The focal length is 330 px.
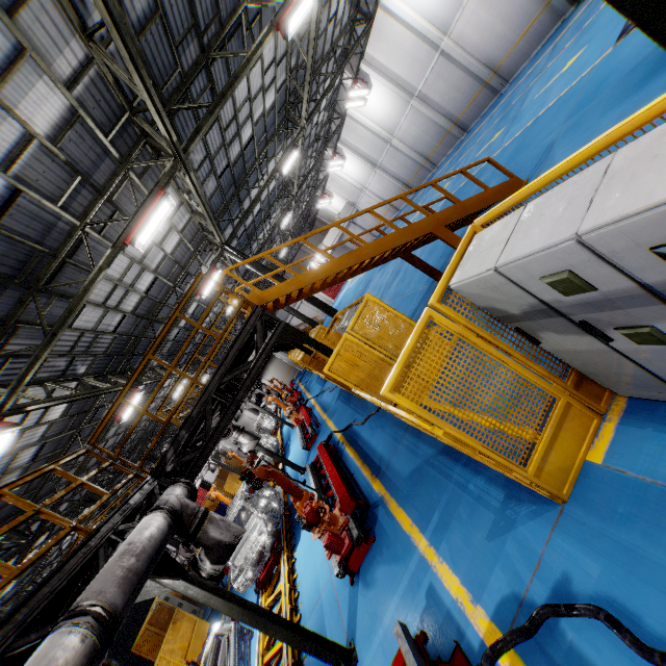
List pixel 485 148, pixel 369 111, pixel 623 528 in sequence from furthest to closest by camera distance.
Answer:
pixel 369 111
pixel 485 148
pixel 623 528

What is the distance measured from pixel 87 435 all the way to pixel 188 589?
15687 millimetres

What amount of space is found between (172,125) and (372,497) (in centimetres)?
1050

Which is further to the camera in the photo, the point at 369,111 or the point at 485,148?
the point at 369,111

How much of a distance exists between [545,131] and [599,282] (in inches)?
394

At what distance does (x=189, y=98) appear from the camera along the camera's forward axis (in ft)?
31.3

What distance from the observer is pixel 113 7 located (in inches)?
197

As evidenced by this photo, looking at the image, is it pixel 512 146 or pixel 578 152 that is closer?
pixel 578 152

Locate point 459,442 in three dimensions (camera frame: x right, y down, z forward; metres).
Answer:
(1.24, 1.08, 3.27)

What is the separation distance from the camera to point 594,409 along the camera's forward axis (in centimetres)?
353

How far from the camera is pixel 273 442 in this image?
20.5m

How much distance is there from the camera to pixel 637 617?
8.12ft

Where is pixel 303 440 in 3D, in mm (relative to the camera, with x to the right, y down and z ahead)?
(-1330, 4829, 14930)

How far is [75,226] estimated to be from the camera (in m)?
8.28

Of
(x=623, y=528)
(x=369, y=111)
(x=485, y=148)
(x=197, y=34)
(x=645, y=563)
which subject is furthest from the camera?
(x=369, y=111)

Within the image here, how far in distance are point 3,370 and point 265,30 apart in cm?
1164

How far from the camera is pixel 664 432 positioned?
2947 mm

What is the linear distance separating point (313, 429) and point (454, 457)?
10510 mm

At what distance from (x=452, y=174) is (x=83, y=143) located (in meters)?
8.48

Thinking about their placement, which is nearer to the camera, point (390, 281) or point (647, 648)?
point (647, 648)

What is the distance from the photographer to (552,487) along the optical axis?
3.36m

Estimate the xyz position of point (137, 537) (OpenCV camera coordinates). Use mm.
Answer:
(-2410, 2526, 4113)

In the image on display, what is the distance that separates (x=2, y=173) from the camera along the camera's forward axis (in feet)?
19.6
